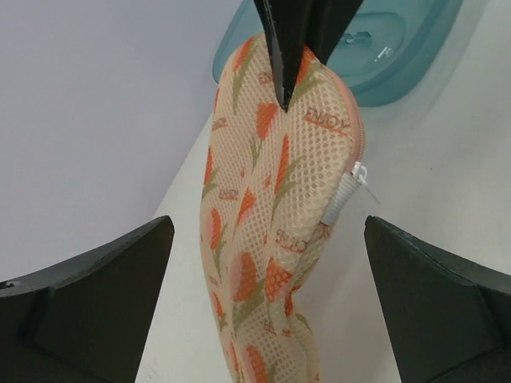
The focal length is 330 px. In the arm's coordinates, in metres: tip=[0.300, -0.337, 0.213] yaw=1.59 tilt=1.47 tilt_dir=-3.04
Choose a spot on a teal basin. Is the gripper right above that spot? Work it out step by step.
Teal basin: at (395, 39)
Spot straight below the gripper: (268, 225)
Error right in the image: about 0.043 m
Error up in the image: about 0.304 m
Image right, in the arm's axes = (cos(yaw), sin(yaw)) = (cos(1.59), sin(1.59)) = (-0.019, 1.000)
Image up, in the arm's axes = (-sin(yaw), cos(yaw)) = (-1.000, -0.019)
Move = error right * image right + error up * image up = 0.043 * (-0.019, 1.000) + 0.304 * (-1.000, -0.019) = (-0.305, 0.037) m
New position = tip + move = (0.300, -0.337) + (-0.305, 0.037) = (-0.005, -0.300) m
Distance to move = sqrt((-0.305)^2 + 0.037^2) = 0.307 m
Lined up (within 0.02 m)? 0.307 >= 0.02, so no
